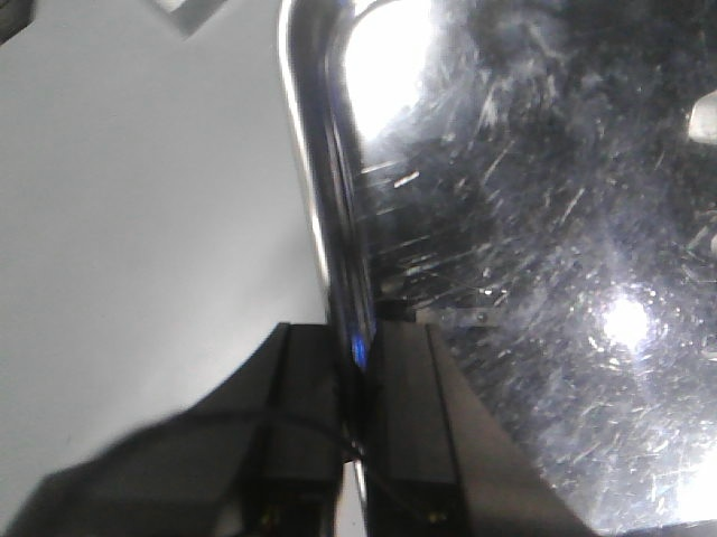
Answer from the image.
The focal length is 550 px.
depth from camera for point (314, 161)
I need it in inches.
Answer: 5.2 inches
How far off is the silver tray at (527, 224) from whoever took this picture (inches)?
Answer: 5.6 inches
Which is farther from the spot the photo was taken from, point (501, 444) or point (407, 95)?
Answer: point (407, 95)
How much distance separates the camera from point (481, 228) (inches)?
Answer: 5.6 inches
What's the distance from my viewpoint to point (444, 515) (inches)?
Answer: 2.6 inches
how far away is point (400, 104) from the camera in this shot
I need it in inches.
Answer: 5.4 inches
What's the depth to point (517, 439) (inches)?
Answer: 5.9 inches
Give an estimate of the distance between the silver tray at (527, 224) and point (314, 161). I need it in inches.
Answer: 2.3 inches
